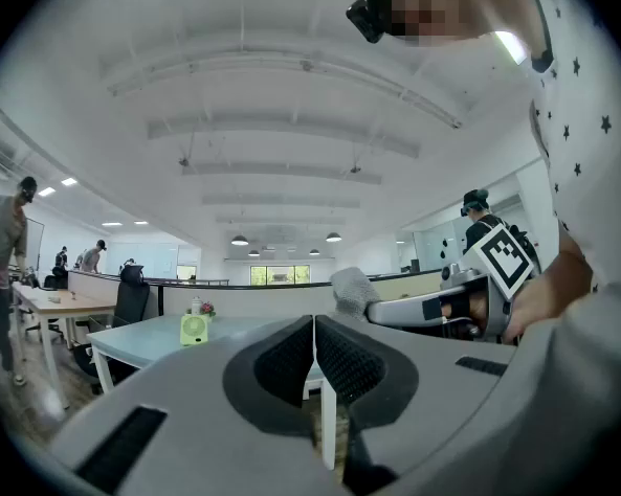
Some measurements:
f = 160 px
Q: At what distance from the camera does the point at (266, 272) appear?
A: About 632 centimetres.
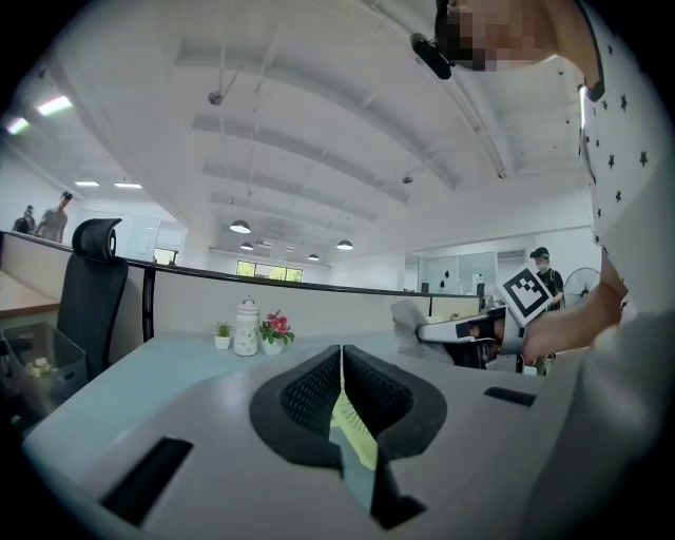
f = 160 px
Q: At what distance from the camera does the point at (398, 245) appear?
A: About 454 centimetres.
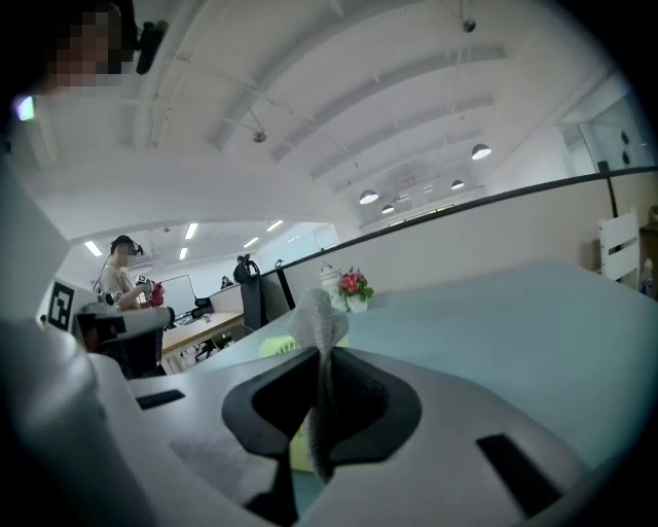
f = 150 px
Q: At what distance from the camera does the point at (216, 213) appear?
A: About 204 centimetres.
